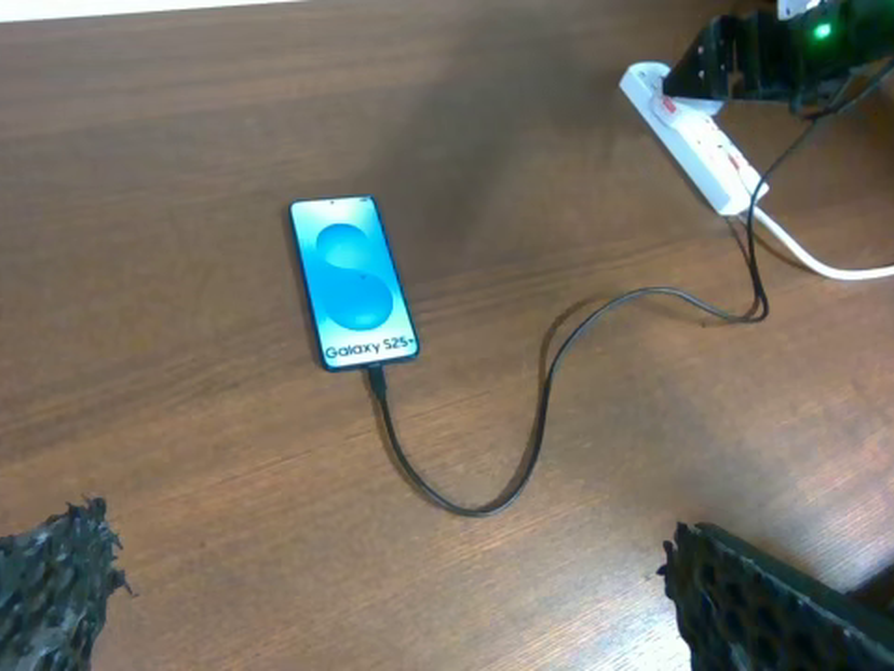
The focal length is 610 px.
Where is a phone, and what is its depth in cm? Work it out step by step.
Location: (365, 332)
Endpoints: (308, 290), (395, 271)
Size in pixels = sqrt((395 - 308)**2 + (290 - 271)**2) = 89 px
Physical size ~ 7.3 cm
Distance = focal length * physical size / size in pixels = 610 * 7.3 / 89 = 50.0 cm
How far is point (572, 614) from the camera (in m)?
0.40
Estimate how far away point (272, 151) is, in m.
0.55
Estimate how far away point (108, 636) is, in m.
0.34
